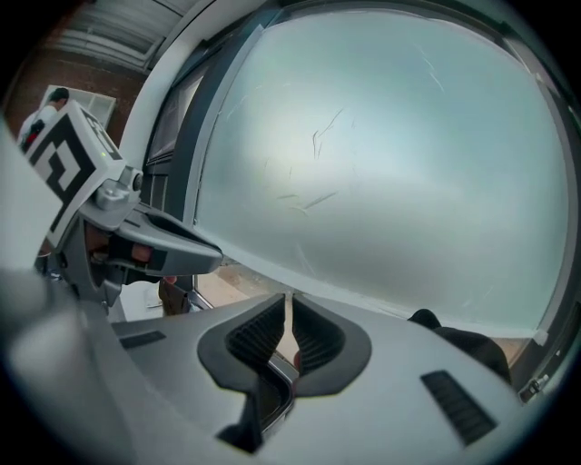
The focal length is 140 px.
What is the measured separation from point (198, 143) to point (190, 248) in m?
0.57

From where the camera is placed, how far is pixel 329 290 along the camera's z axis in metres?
0.31

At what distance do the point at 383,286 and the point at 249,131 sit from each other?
57.2 centimetres

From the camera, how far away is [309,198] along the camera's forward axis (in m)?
0.31

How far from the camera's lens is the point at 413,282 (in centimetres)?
22.8

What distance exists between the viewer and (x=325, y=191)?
0.30m

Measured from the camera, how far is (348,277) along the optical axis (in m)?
0.29

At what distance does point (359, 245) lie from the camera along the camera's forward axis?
0.901ft

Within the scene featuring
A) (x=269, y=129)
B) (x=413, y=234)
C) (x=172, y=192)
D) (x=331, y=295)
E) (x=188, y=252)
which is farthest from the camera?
(x=172, y=192)

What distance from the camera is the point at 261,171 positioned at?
36.7 cm

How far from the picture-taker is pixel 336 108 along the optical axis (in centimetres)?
27.0

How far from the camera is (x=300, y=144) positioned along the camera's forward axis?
1.029 feet

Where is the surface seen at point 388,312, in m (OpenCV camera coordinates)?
(0.229, 0.195, 0.249)

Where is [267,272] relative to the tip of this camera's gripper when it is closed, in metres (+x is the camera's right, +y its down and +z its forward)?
(-0.059, 0.075, 0.276)

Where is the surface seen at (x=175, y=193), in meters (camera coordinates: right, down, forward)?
(-0.442, -0.134, 0.432)

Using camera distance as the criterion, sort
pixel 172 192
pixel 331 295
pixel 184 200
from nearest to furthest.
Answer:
pixel 331 295, pixel 172 192, pixel 184 200

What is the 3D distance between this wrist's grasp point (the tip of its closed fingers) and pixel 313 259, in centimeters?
22.2

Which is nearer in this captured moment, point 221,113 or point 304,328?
point 304,328

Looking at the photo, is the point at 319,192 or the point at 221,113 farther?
the point at 221,113

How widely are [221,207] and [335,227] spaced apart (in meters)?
0.39

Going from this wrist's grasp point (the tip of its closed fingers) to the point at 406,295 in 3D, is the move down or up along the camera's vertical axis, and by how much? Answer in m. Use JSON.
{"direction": "down", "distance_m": 0.097}

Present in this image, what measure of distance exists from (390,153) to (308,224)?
0.24 m

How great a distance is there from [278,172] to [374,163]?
0.23m

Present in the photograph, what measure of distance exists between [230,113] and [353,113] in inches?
17.97

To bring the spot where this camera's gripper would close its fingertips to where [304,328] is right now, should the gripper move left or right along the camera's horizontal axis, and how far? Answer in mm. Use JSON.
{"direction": "right", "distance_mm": 18}

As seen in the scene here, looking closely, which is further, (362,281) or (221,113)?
(221,113)

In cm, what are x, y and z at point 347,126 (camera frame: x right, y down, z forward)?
(13.4, -23.9, 26.5)
